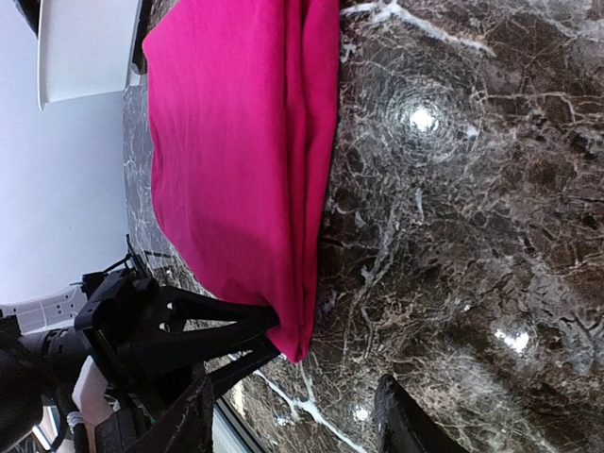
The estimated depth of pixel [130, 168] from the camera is 23.0 inches.
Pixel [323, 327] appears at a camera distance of 6.4 inches.
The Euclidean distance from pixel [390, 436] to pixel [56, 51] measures 21.2 inches.
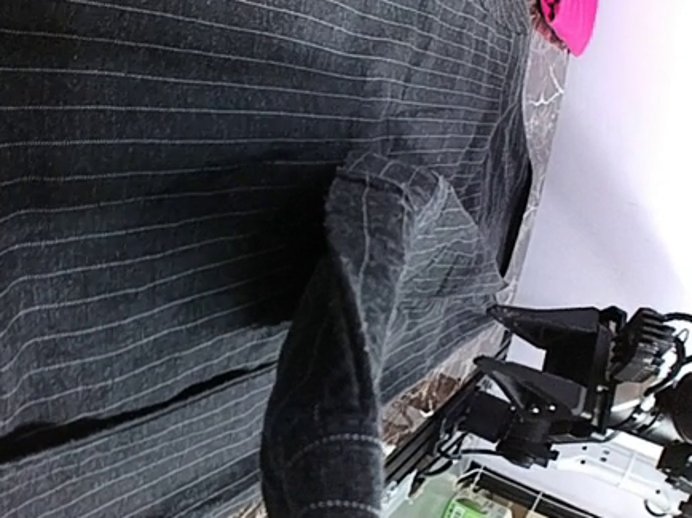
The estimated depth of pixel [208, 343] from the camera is 9.5 inches.
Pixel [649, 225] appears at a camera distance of 29.6 inches.
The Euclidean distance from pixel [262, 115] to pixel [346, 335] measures 5.2 inches.
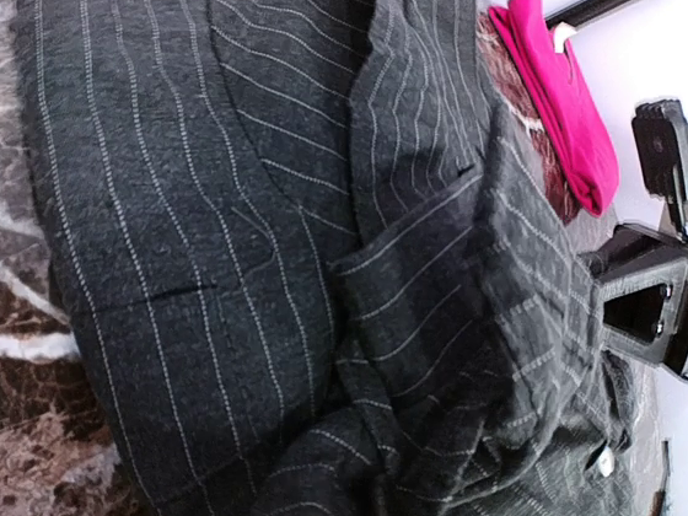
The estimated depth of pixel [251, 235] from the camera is 4.1 inches.
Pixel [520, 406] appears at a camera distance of 3.0 inches.
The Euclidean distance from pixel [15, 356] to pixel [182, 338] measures 1.5 inches.
